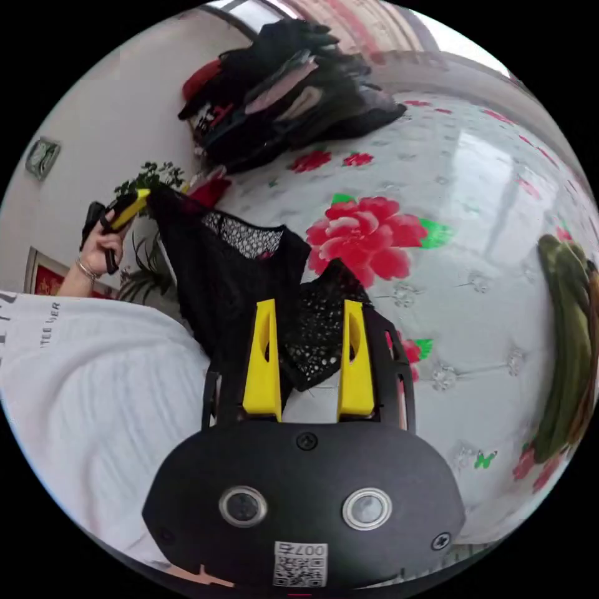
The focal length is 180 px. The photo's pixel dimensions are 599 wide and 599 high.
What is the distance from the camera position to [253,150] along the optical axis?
0.497 m

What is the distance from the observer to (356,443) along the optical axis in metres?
0.042

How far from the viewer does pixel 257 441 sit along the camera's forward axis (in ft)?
0.144

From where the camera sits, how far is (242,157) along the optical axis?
1.735 feet

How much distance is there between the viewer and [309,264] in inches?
12.21

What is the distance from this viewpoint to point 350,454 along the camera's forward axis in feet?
0.129

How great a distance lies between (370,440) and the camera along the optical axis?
0.042 meters
